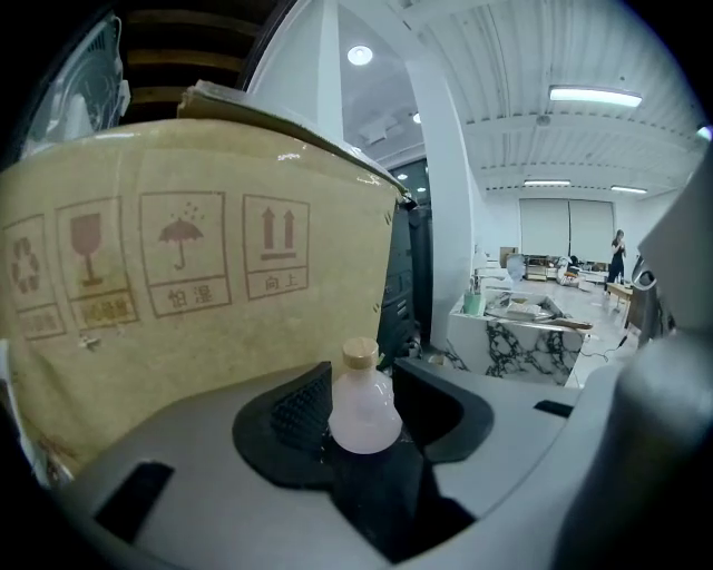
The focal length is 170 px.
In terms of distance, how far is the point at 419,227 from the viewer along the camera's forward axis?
125.2cm

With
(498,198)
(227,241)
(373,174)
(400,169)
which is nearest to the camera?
(227,241)

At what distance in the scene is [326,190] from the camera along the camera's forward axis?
138 mm

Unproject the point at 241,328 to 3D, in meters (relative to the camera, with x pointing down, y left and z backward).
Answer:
(0.037, 0.090, -0.112)

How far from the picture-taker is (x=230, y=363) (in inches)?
4.27

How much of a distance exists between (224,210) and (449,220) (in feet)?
3.70

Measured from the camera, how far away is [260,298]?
0.12 m

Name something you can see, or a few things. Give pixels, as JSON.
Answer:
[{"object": "pink bottle", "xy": [365, 414]}, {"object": "cardboard box", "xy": [168, 324]}]

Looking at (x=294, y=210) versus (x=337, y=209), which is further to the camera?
(x=337, y=209)

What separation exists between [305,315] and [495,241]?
6368mm

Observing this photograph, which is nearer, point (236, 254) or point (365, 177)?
point (236, 254)

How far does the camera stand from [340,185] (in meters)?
0.15

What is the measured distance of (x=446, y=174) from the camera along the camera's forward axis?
2.906 feet

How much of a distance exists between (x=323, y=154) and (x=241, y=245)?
0.330ft

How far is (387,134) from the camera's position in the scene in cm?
460.1

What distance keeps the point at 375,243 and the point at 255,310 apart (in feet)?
0.51

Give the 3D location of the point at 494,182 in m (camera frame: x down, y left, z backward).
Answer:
(-2.893, -3.947, -3.676)

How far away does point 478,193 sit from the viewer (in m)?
4.45
